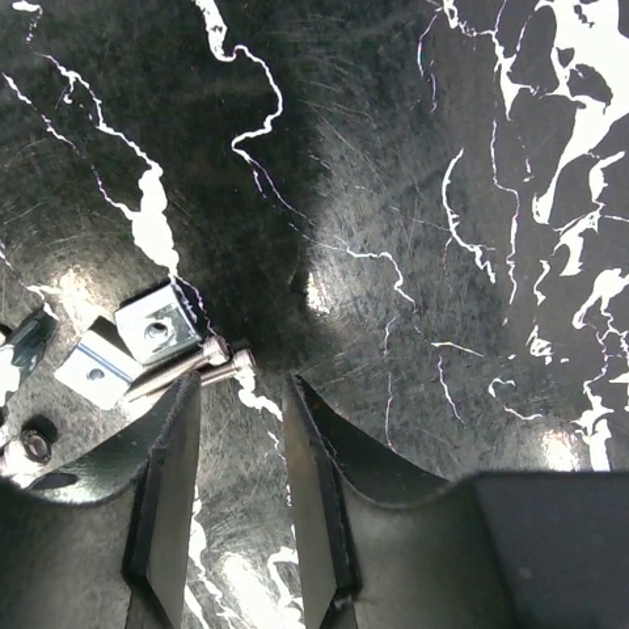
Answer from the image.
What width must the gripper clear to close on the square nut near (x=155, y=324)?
0.020 m
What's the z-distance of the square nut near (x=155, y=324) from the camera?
0.147 m
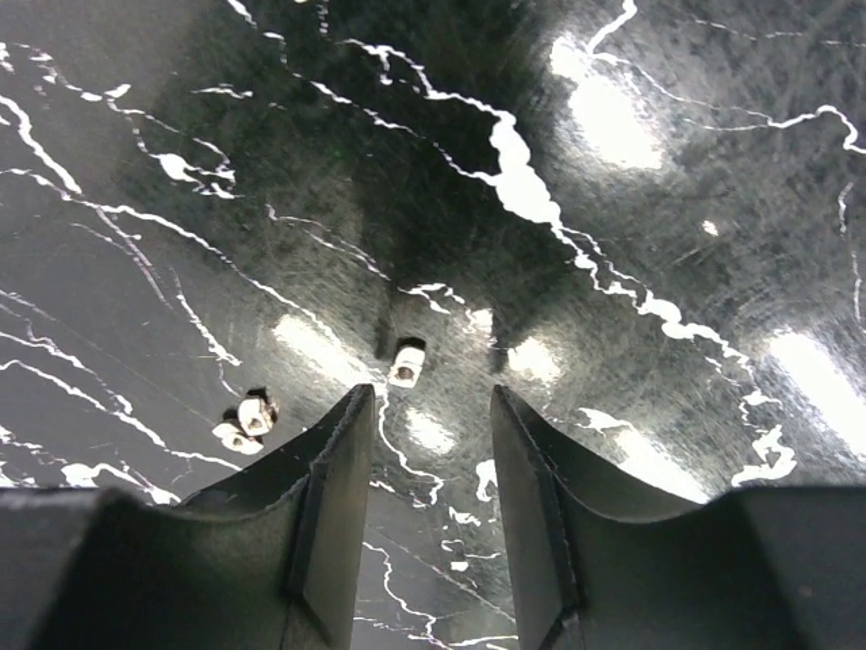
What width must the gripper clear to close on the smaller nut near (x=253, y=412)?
0.010 m
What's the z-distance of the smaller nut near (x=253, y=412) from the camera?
0.165 m
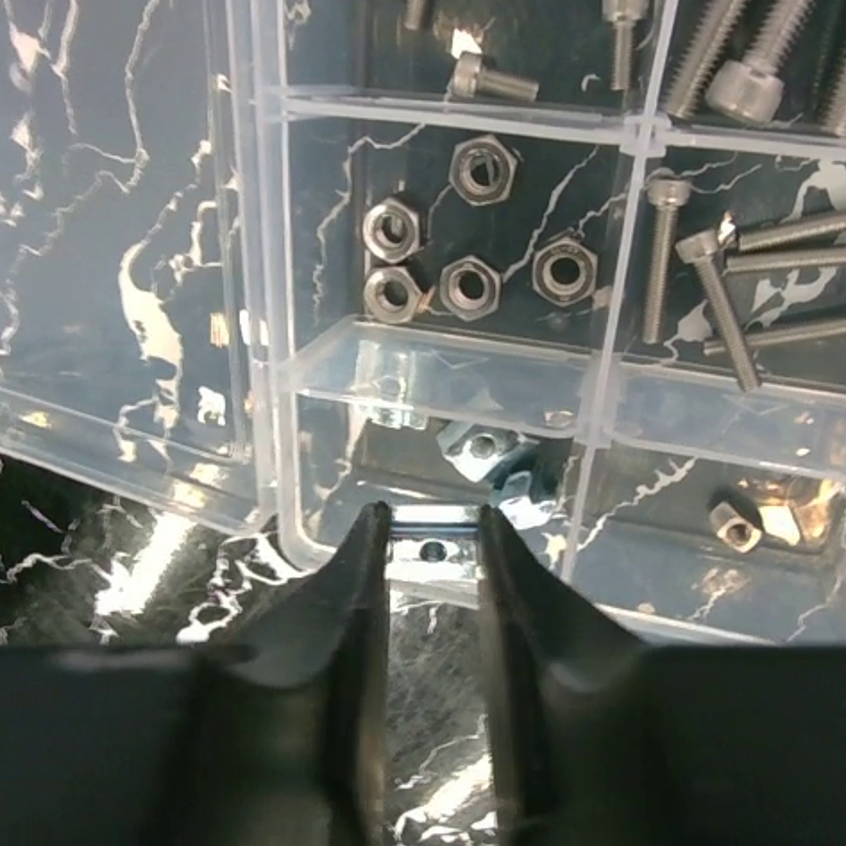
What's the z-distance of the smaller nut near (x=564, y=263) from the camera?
0.154 m
